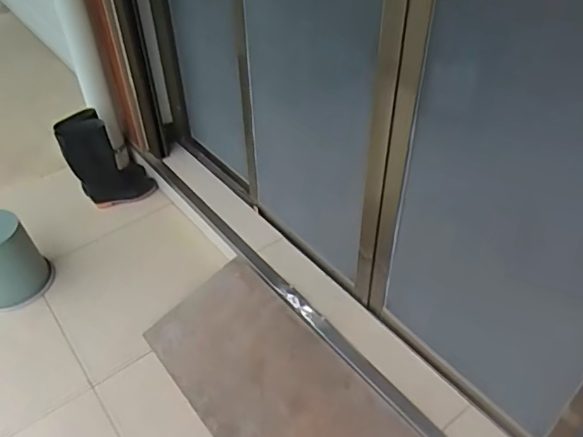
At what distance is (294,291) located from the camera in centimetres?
153.3

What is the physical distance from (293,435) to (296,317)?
0.312m

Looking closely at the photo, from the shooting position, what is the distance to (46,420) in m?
1.394

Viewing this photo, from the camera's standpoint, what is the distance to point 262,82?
1.381m

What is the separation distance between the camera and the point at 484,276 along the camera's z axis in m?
1.200

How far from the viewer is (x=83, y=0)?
142.8 centimetres

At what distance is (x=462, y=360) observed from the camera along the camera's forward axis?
4.355ft

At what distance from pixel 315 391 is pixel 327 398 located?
1.42 inches

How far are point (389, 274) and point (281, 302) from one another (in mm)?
343

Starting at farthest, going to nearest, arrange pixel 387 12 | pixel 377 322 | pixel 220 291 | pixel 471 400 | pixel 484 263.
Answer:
pixel 220 291 → pixel 377 322 → pixel 471 400 → pixel 484 263 → pixel 387 12

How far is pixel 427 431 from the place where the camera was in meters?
1.287

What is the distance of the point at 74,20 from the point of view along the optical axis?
1452mm

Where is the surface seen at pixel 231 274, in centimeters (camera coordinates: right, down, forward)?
(-19.1, 17.7, 163.1)

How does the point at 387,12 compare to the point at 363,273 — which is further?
the point at 363,273

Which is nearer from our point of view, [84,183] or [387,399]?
[387,399]

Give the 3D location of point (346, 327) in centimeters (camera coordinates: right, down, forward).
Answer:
(15.3, 30.3, 144.0)

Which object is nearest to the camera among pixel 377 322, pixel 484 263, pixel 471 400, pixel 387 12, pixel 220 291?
pixel 387 12

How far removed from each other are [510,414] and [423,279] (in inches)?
14.91

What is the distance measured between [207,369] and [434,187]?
82.6 cm

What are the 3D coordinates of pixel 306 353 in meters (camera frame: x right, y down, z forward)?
(0.042, 0.371, 1.414)

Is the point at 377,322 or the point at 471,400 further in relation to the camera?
the point at 377,322

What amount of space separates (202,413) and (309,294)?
17.30 inches

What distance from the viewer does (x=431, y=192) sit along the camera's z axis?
1119 millimetres
